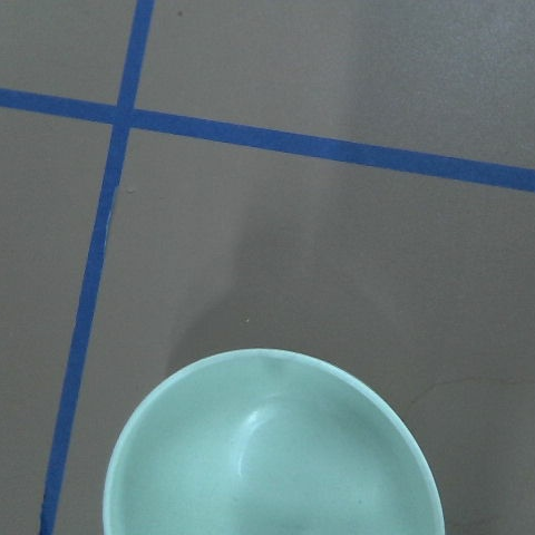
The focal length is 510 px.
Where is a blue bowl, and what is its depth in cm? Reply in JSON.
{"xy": [256, 440], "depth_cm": 25.0}
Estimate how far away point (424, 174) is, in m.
0.244
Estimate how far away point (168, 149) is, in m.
0.266
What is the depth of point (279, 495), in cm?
24.9
